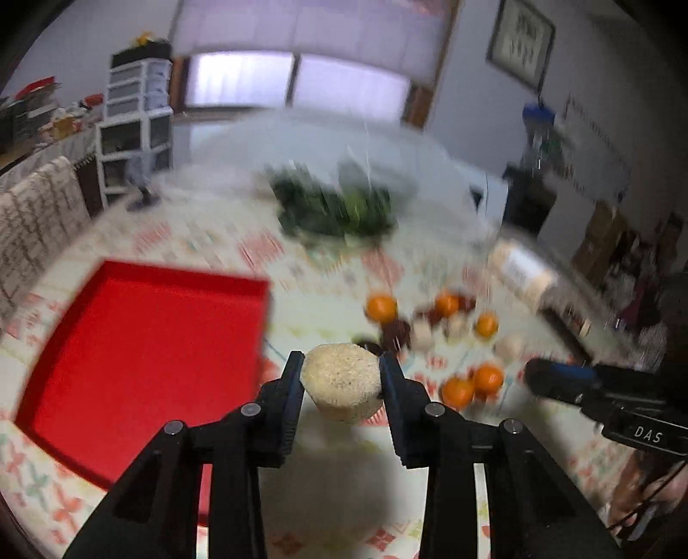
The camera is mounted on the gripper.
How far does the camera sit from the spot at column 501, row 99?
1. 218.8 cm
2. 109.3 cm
2
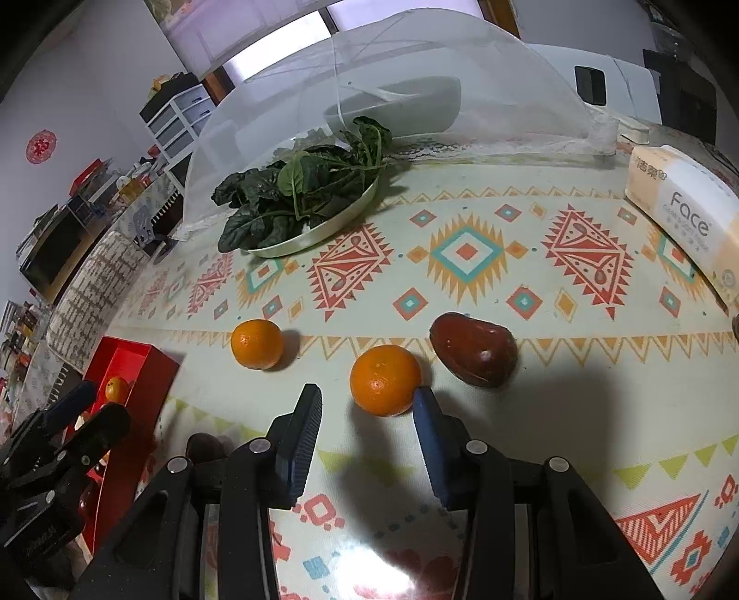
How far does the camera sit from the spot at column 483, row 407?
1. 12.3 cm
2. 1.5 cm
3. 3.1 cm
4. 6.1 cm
1
